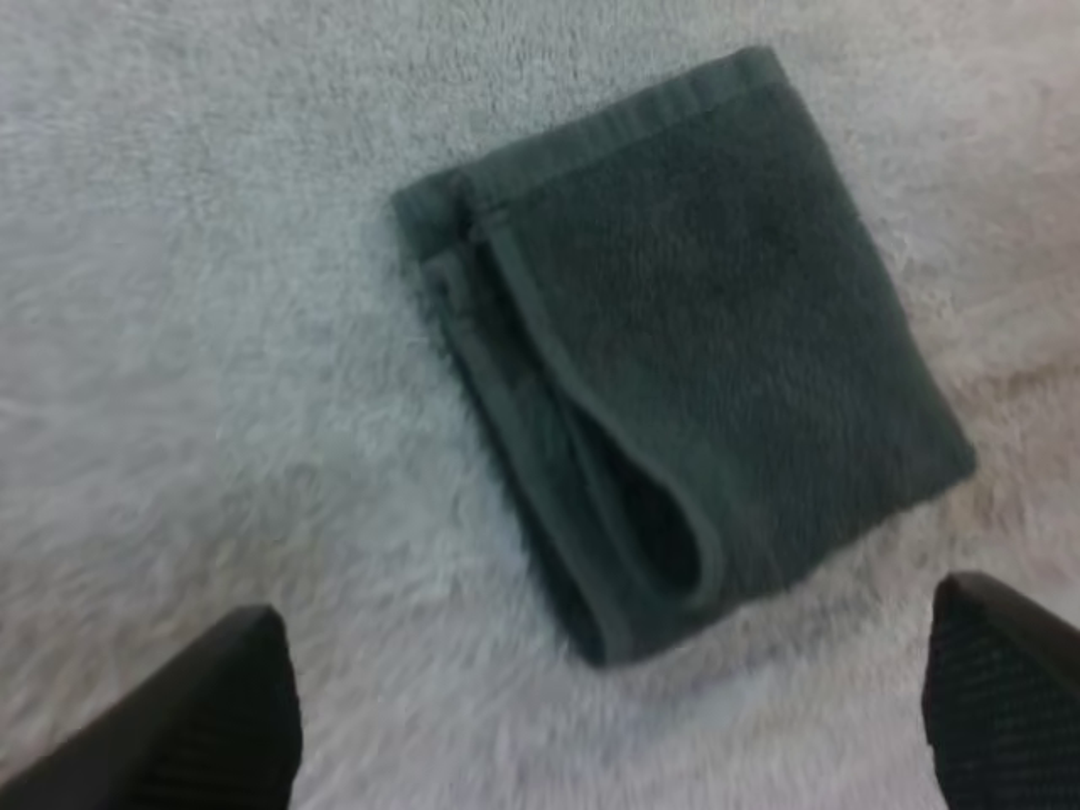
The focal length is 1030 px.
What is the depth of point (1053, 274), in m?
0.398
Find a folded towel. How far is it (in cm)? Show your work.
Position in the image: (677, 340)
Opposite edges: (567, 124), (791, 585)
Span in the image = √((791 - 567)² + (585 - 124)²) = 513 px
Real span ≈ 14.8 cm
Distance = focal length · real span / span in the image = 1030 · 14.8 / 513 = 29.7 cm
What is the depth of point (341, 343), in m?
0.256
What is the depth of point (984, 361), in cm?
36.8
